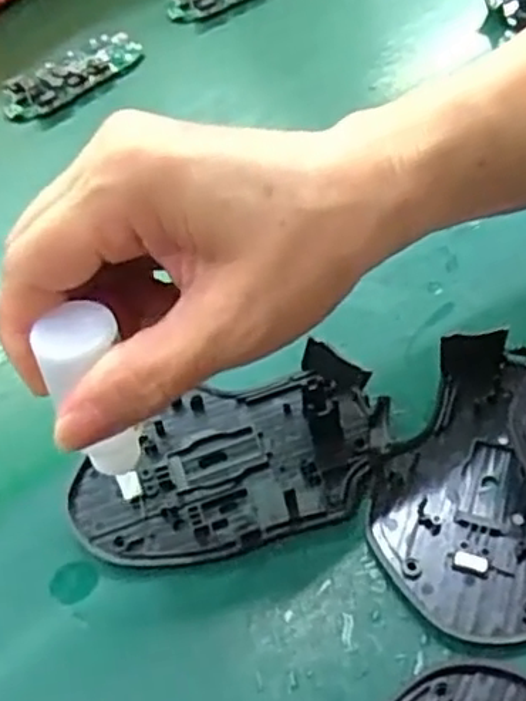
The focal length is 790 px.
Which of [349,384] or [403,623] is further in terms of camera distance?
[349,384]

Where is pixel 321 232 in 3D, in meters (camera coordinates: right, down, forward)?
(0.016, -0.032, 0.214)

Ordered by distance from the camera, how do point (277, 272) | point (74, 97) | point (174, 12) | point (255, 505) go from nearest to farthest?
point (277, 272) < point (255, 505) < point (74, 97) < point (174, 12)

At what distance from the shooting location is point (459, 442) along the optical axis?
285mm

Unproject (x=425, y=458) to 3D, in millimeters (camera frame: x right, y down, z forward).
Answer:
(58, 39, 282)

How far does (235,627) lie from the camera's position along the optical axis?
253 millimetres

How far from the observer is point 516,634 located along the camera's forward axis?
9.42 inches

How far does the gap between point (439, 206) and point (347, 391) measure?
0.292 feet

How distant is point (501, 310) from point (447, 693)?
6.35 inches

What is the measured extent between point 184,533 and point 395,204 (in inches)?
5.21

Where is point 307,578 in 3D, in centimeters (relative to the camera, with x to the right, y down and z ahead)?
(1.5, 7.5, 26.1)

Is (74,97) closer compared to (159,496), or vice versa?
(159,496)

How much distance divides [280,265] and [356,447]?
0.326ft

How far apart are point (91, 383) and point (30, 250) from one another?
1.52 inches

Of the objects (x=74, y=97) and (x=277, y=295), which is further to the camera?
(x=74, y=97)

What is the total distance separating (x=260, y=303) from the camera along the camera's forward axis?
0.688ft

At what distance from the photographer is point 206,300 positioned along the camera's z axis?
21.0cm

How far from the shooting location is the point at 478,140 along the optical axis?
23.1 centimetres

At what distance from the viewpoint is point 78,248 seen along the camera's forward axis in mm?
211

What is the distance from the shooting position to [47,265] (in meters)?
0.213

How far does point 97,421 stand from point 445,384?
0.142 m

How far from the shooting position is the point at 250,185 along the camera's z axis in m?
0.209

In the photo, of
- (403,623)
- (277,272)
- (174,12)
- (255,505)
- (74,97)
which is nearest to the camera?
(277,272)
